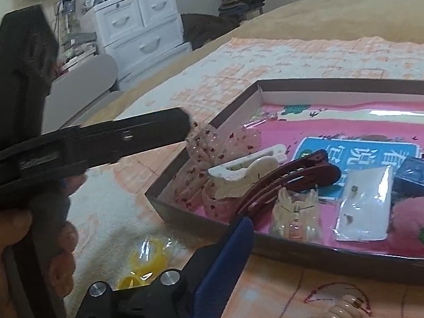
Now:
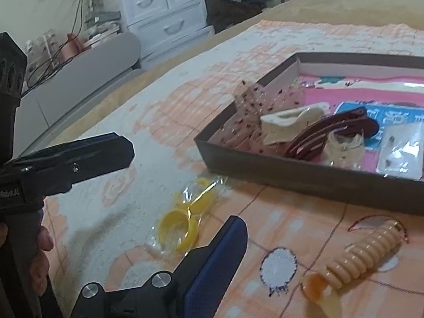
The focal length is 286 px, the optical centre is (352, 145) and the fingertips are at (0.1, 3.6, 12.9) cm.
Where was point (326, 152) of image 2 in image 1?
[275, 216]
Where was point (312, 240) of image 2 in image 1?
[266, 313]
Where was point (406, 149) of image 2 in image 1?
[370, 202]
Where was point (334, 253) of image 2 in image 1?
out of view
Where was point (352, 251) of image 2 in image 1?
out of view
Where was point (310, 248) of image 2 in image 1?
out of view
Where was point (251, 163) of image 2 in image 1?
[202, 222]
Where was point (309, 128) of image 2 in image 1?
[262, 180]
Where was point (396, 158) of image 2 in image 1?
[358, 214]
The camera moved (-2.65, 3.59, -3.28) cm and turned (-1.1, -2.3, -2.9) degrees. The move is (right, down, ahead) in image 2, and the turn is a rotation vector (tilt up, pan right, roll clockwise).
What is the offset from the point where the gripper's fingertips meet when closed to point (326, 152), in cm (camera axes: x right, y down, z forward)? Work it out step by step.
In image 1: (275, 216)
Lens distortion: small
With the camera's turn undone = (275, 216) rotated by (1.1, 2.3, 2.9) degrees = (284, 206)
Disparity in y = 206 - 152 = 54 px
Pixels from centre = 206 - 145 = 61 px
Depth = (focal length * move down - pixels from centre * move ahead) / disparity = (286 * 3.59 - 61 * (-3.28)) / 54 = (1026.74 - (-200.08)) / 54 = 1226.82 / 54 = 22.7 cm
Right of the camera = (x - centre x) * depth / focal length = (326 - 352) * 22.7 / 286 = -2.1 cm
Down from the camera = (y - centre y) * depth / focal length = (152 - 145) * 22.7 / 286 = 0.6 cm
From the fingertips = (right, down, depth) - fingertips = (-2.1, 0.6, 22.7) - (0.1, 3.6, 12.9) = (-2.2, -3.0, 9.8) cm
If I closed now, would that point be between the fingertips? no
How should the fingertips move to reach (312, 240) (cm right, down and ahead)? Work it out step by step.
In image 1: (266, 313)
Lens distortion: too large to triangulate
Depth by eye ~ 19.3 cm
Right of the camera ~ -2.9 cm
Down from the camera ~ 6.7 cm
From the fingertips = (right, down, depth) - fingertips = (-2.9, 6.7, 19.3) - (0.1, 3.6, 12.9) = (-3.0, 3.1, 6.4) cm
If I closed now, would that point be between the fingertips? no
